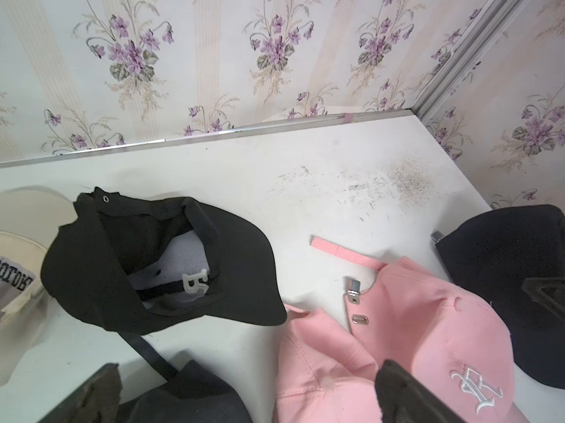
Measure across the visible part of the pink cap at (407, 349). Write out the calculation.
Actual size ≈ 28.8 cm
Opposite edges: (279, 349), (512, 349)
Apparent size = 512 − 279 = 233 px
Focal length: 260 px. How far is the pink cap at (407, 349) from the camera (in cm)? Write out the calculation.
Depth = focal length × actual size / apparent size = 260 × 28.8 / 233 = 32.1 cm
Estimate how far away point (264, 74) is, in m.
0.47
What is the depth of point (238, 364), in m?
0.32
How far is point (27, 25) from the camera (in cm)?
30.8
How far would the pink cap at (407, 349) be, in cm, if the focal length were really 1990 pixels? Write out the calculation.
Depth = focal length × actual size / apparent size = 1990 × 28.8 / 233 = 246.0 cm
